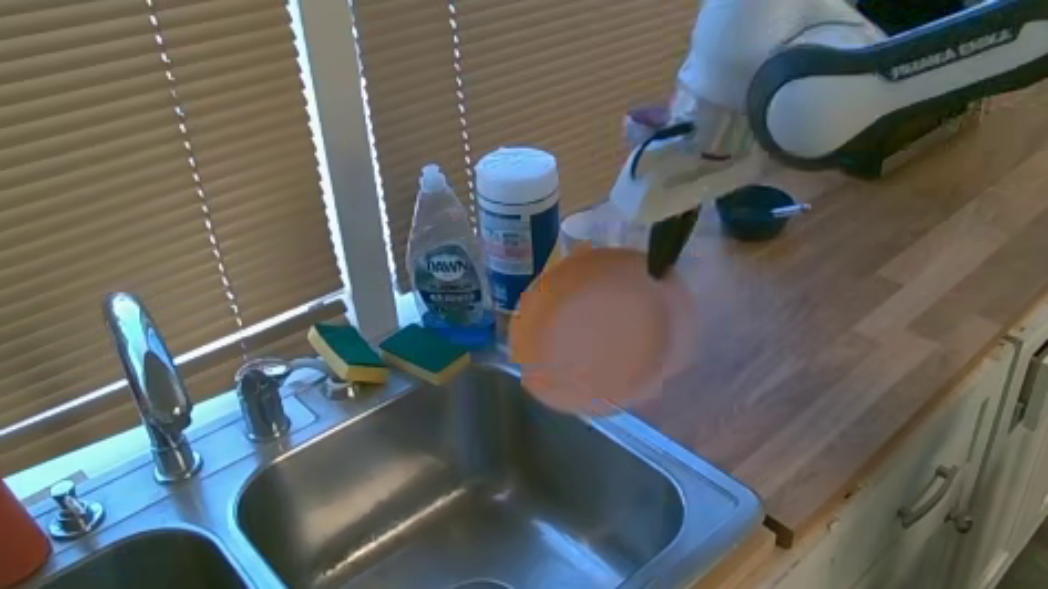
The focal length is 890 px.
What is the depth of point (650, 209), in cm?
82.4
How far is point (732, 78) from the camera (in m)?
0.781
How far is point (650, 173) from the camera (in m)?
0.797
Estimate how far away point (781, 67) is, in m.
0.684
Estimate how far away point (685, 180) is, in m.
0.842
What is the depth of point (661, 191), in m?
0.820
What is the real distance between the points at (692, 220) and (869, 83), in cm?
29.4
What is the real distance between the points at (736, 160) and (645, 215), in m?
0.136
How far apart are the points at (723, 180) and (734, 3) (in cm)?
20.3
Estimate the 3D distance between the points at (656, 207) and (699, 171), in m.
0.061
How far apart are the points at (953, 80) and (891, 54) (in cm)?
4.8
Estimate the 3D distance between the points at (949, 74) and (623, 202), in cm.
30.2
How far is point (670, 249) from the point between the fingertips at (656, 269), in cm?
4.1
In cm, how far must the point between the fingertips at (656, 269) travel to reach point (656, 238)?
4.7
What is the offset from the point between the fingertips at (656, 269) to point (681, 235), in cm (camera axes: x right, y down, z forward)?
2.3, -3.5, -3.3
